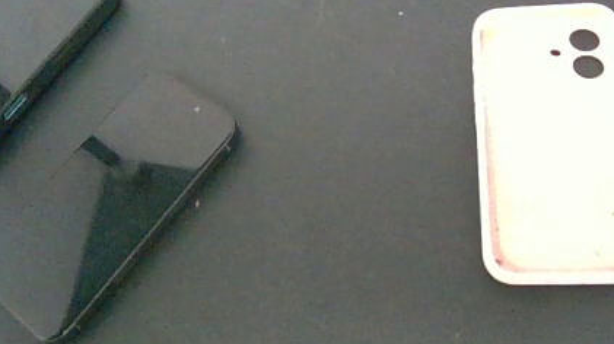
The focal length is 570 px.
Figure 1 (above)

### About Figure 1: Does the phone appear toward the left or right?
left

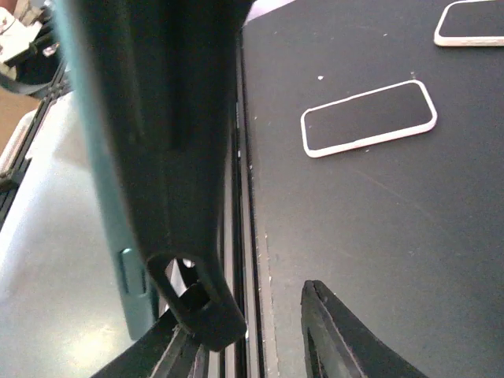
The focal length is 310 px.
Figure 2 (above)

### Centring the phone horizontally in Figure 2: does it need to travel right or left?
left

